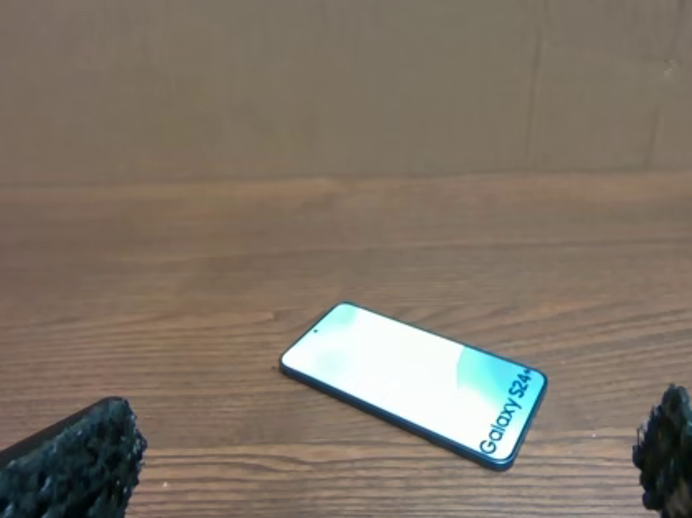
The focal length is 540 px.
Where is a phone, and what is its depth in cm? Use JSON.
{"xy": [459, 395], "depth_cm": 31.7}
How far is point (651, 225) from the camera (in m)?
0.511
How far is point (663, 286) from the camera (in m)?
0.423
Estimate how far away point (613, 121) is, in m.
0.607
